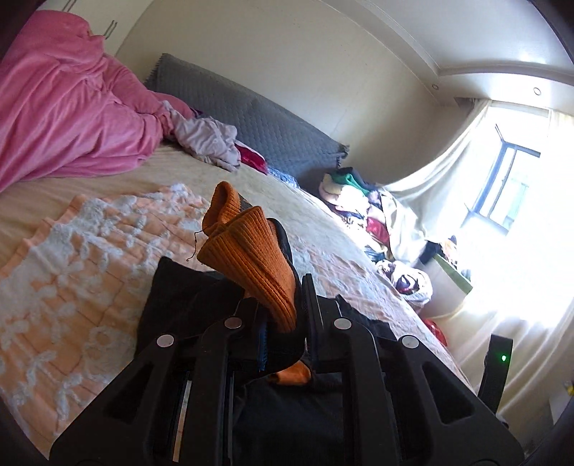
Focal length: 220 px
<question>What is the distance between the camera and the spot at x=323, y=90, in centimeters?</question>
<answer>Looks like 205.2 cm.</answer>
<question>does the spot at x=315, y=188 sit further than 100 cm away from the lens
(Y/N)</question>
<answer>Y.</answer>
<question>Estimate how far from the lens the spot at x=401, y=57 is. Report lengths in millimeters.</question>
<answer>Roughly 1872 mm.</answer>
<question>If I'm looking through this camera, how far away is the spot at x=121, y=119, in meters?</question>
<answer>0.382 m.</answer>
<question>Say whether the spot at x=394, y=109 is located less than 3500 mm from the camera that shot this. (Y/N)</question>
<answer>Y.</answer>
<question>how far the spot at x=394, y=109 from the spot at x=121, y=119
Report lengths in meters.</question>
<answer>Approximately 2.844 m.</answer>
